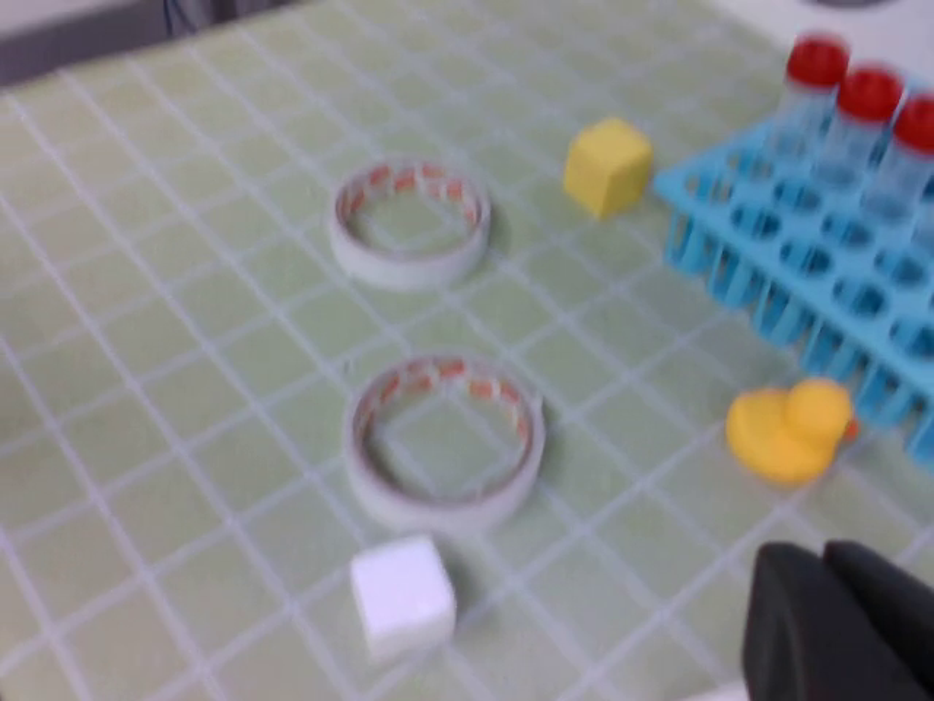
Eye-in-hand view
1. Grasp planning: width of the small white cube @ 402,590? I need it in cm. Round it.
4 cm or so.
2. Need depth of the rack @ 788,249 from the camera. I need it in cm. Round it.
Roughly 49 cm from the viewpoint.
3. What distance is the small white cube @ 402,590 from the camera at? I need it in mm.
I'd estimate 363 mm.
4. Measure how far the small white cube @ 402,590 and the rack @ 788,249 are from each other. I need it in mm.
About 287 mm, straight-line.
